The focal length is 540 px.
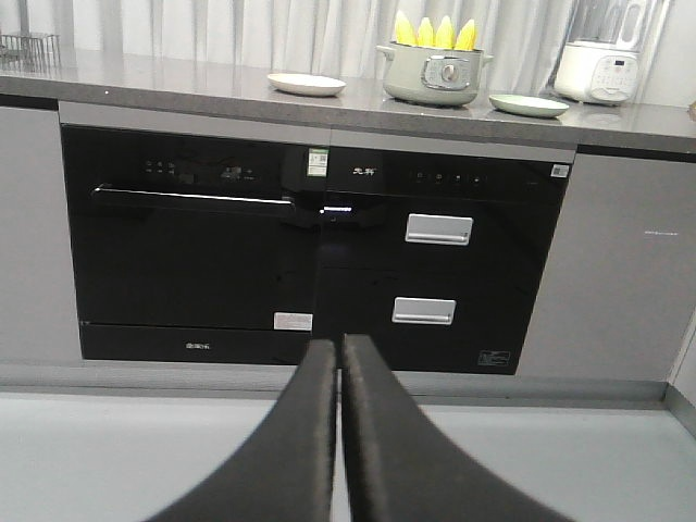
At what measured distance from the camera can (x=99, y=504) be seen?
1138mm

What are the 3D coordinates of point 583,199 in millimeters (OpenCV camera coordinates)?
(605, -98, 1333)

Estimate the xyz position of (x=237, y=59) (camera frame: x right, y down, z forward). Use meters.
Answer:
(-0.318, -0.581, 1.743)

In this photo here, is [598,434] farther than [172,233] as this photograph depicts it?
Yes

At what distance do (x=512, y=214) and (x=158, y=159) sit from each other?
2.793 ft

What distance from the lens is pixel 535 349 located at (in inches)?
59.58

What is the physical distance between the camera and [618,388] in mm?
1594

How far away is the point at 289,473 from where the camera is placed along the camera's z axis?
0.069 m

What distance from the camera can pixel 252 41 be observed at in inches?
67.74

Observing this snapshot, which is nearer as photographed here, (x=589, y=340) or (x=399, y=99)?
(x=399, y=99)

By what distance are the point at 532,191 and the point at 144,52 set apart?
125.2 cm

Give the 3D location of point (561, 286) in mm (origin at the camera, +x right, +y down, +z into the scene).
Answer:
(593, 124, 1433)

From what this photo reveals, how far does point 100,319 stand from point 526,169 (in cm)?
110.6

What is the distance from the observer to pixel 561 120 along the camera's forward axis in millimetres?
1326

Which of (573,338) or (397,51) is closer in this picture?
(397,51)

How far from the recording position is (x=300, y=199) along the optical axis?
4.192 feet

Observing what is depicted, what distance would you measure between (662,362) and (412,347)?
2.405 ft

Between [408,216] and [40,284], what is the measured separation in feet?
2.948

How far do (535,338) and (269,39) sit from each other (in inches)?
47.53

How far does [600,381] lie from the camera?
157.9 cm

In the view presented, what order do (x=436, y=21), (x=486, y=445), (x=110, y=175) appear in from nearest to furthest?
(x=110, y=175) → (x=486, y=445) → (x=436, y=21)

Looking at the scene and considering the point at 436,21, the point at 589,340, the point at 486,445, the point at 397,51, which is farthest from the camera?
the point at 436,21

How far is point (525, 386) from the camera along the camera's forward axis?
156.7cm
